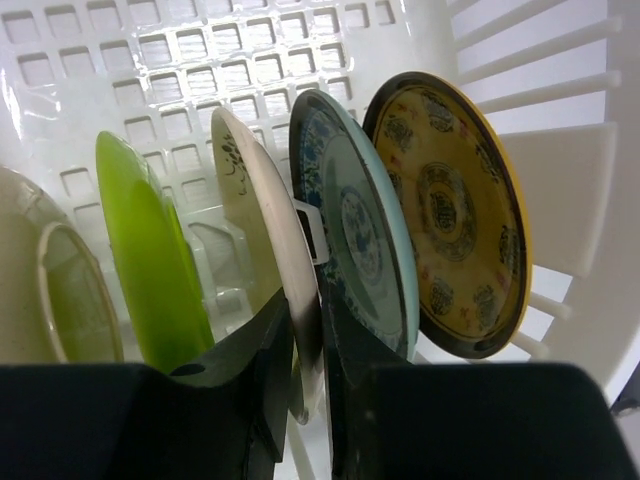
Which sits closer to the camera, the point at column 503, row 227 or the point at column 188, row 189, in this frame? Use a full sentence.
Between the point at column 503, row 227 and the point at column 188, row 189, the one more in the foreground is the point at column 503, row 227.
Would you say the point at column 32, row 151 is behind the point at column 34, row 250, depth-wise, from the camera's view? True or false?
True
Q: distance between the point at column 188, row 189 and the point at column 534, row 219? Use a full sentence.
From the point at column 188, row 189 to the point at column 534, row 219 it is 20.8 cm.
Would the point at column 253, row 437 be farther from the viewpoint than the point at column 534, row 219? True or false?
False
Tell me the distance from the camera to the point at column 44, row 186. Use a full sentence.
The point at column 44, row 186 sits 23.0 cm from the camera.
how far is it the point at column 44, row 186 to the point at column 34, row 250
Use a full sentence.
The direct distance between the point at column 44, row 186 and the point at column 34, row 250 works out to 10.3 cm.
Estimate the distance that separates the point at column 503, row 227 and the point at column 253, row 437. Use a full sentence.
The distance of the point at column 503, row 227 from the point at column 253, row 437 is about 13.9 cm.
